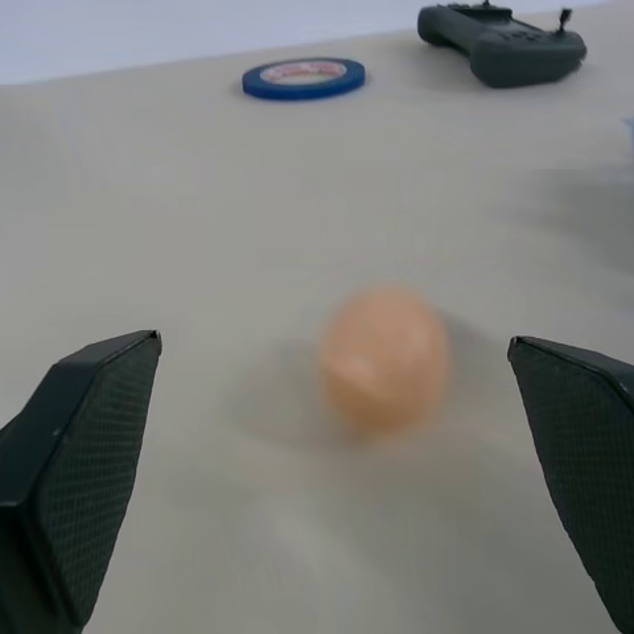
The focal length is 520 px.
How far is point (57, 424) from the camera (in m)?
0.064
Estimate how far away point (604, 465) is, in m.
0.072
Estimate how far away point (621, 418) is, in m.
0.069
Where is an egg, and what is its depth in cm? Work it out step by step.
Location: (383, 358)
Opposite edges: (318, 371), (449, 349)
Size in the image = sqrt((449 - 318)^2 + (371 - 349)^2) = 133 px
True size ≈ 4.0 cm
Distance from the camera = focal length * true size / size in the image = 520 * 4.0 / 133 = 15.6 cm
